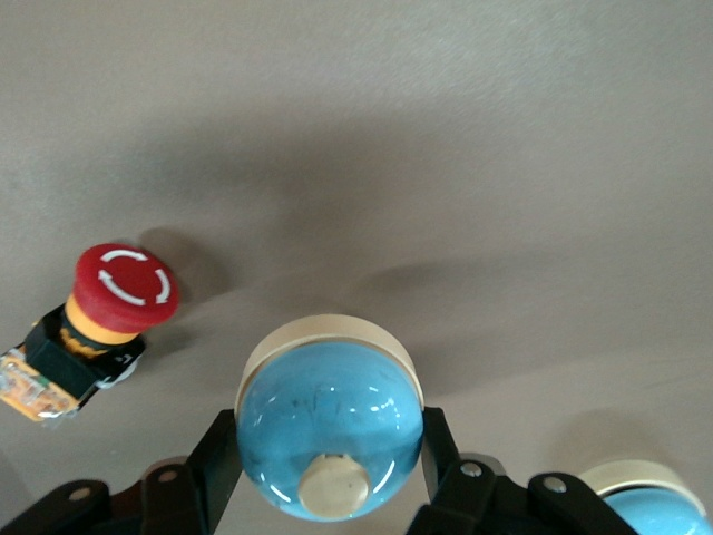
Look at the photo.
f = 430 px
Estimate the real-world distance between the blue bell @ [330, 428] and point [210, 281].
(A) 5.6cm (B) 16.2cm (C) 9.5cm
(C) 9.5cm

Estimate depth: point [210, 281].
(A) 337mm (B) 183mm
(B) 183mm

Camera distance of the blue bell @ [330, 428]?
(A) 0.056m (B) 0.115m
(B) 0.115m

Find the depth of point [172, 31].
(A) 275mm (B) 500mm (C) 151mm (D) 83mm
(C) 151mm

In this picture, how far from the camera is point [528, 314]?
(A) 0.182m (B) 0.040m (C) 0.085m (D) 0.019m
(A) 0.182m

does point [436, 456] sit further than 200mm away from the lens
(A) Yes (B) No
(B) No

